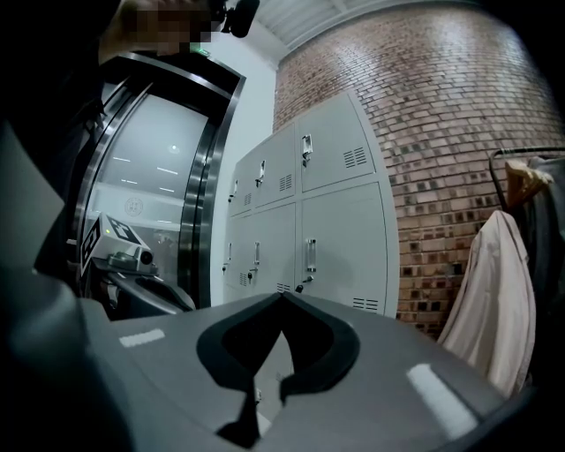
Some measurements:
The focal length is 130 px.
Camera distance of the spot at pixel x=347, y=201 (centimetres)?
37.0cm
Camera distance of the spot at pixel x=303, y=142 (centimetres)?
52.5cm
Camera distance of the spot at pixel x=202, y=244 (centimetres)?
76.7cm
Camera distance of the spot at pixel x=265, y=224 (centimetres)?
60.9cm
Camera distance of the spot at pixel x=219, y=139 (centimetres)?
91.6cm
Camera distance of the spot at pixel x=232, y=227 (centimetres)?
83.1cm
